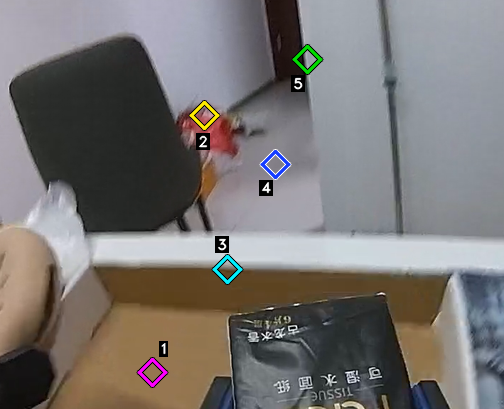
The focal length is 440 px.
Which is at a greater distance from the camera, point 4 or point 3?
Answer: point 4
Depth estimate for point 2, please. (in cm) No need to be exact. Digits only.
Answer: 250
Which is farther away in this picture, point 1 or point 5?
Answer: point 5
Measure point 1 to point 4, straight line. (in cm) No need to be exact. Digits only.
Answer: 226
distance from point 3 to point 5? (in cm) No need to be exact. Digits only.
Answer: 110
